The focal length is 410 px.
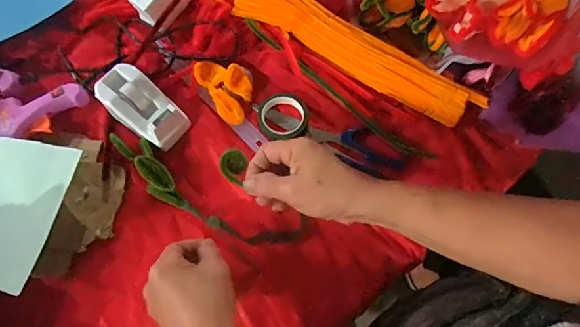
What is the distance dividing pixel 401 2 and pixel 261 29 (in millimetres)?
171

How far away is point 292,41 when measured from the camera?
495 millimetres

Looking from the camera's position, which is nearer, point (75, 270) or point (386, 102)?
point (75, 270)

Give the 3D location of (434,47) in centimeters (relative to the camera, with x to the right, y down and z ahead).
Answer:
(17.5, -14.0, 49.8)

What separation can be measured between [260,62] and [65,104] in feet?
0.746

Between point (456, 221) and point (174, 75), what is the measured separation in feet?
1.158

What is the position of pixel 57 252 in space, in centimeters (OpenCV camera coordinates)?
(-23.6, 9.0, 41.9)

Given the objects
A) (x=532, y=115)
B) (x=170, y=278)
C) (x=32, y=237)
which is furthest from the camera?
(x=532, y=115)

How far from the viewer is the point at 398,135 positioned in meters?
0.470

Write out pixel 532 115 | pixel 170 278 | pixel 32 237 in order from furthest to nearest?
1. pixel 532 115
2. pixel 32 237
3. pixel 170 278

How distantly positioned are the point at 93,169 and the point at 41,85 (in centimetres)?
13.4

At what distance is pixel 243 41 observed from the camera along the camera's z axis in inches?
19.66

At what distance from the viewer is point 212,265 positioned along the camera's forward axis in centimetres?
36.0

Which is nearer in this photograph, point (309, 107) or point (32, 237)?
point (32, 237)

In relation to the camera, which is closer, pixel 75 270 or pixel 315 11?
pixel 75 270

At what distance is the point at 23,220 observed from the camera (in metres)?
0.412

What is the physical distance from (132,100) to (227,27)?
0.146 metres

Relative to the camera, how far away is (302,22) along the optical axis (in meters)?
0.481

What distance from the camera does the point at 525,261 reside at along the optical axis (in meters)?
0.316

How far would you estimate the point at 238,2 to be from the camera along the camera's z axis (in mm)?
502

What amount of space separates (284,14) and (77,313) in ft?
1.280

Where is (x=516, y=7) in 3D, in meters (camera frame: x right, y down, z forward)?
(0.210, -0.144, 0.381)

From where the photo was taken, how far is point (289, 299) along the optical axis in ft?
1.378
